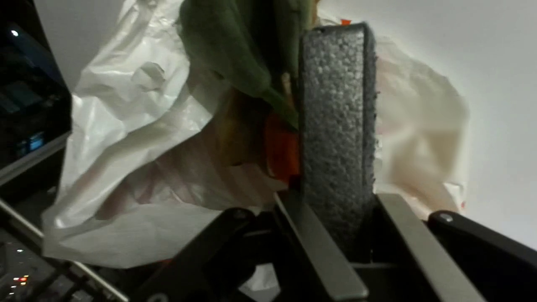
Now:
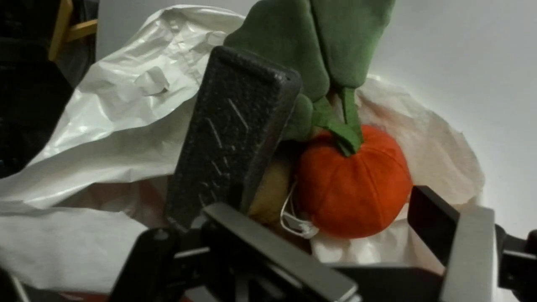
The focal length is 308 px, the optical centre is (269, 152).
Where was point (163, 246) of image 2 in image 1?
on the gripper
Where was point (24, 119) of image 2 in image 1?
out of view
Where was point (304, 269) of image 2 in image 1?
on the gripper
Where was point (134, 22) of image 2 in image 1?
out of view
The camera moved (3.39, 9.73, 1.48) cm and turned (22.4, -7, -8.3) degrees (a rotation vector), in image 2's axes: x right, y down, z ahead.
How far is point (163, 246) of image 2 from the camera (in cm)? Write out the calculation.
Same point in image 1: it moves with the camera, so can't triangulate
Depth by eye ≈ 9.5 cm
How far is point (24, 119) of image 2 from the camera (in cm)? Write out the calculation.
Same point in image 1: out of view, so can't triangulate
Depth by eye ≈ 220.6 cm
